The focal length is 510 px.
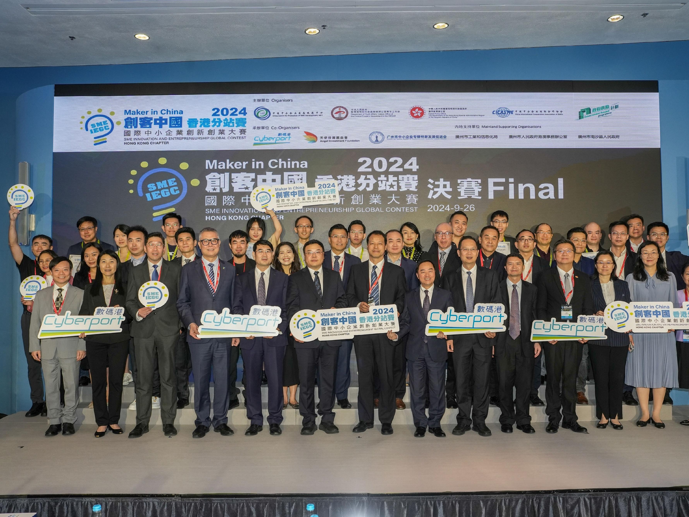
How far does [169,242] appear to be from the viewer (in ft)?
17.3

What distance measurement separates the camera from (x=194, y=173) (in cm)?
588

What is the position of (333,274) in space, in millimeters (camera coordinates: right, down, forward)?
(-89, 136, 4344)

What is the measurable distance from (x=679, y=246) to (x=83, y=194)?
266 inches

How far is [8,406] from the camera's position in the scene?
6363 millimetres

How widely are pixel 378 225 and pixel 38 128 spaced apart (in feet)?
13.1

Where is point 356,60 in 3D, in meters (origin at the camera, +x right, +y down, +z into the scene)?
(0.15, -2.32, 6.05)

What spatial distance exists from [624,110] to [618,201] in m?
1.04

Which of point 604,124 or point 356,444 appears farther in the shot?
point 604,124

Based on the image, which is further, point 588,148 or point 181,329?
point 588,148

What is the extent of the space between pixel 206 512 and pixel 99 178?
4.15m

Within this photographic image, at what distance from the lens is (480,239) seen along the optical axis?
4.71 meters

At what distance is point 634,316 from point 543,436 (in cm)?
125

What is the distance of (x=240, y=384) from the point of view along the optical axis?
18.0ft

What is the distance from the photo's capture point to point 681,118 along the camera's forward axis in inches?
225

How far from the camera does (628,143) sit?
5741 millimetres

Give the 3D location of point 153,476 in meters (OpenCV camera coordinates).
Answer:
(-1.27, 1.45, 3.45)

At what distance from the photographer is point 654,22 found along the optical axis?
5.38 metres

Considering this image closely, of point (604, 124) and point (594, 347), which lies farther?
point (604, 124)

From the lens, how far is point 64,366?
4.41m

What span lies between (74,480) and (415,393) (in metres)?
2.52
